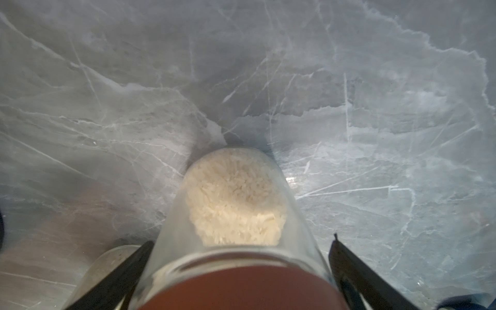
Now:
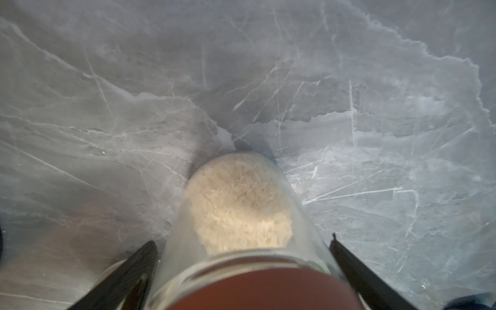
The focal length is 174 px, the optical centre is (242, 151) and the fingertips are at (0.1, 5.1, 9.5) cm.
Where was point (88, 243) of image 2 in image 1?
[84, 229]
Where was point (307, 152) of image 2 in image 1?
[299, 147]
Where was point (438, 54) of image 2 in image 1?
[441, 46]
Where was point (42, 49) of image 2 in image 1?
[28, 37]
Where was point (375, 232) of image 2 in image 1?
[369, 229]
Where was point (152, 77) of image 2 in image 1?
[139, 67]
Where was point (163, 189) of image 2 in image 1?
[154, 180]
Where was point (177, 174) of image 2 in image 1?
[168, 166]
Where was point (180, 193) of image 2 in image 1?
[171, 185]
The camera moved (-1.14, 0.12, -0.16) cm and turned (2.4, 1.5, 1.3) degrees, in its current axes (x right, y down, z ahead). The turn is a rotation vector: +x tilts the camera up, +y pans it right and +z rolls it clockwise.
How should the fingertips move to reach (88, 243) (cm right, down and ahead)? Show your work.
In image 1: (84, 229)
Lens distortion: small
Corrected for the turn = (84, 229) rotated by (-2.4, -1.5, -1.3) degrees = (74, 244)
Parallax in x = 74 - 88 = -14 px
Pixels from centre = 74 - 242 = -168 px
Depth = (focal length * move right - pixels from centre * move ahead) / parallax = (174 * (-1.14) - (-168) * (-0.16)) / (-14) = (-198.36 - 26.88) / (-14) = -225.24 / (-14) = 16.1 cm
Right of the camera: about -14.3 cm
Down from the camera: about 8.0 cm
Offset = (right, down, depth) - fingertips = (-14.3, 8.0, 16.1) - (0.1, 5.1, 9.5) = (-14.4, 2.9, 6.6) cm
Between the fingers? no
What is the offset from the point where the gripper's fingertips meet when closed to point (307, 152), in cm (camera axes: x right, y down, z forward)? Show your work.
In image 1: (299, 147)
Lens distortion: small
Corrected for the turn = (299, 147) rotated by (-2.4, -1.5, -1.3) degrees = (294, 153)
Parallax in x = 294 - 307 = -13 px
Pixels from centre = 294 - 242 = 52 px
Depth = (focal length * move right - pixels from centre * move ahead) / parallax = (174 * (-1.14) - 52 * (-0.16)) / (-13) = (-198.36 - (-8.32)) / (-13) = -190.04 / (-13) = 14.6 cm
Right of the camera = (x - centre x) * depth / focal length = (307 - 242) * 14.6 / 174 = 5.5 cm
Down from the camera = (y - centre y) * depth / focal length = (152 - 151) * 14.6 / 174 = 0.1 cm
Offset = (right, down, depth) - fingertips = (5.5, 0.1, 14.6) - (0.1, 5.1, 9.5) = (5.4, -5.0, 5.1) cm
Between the fingers? no
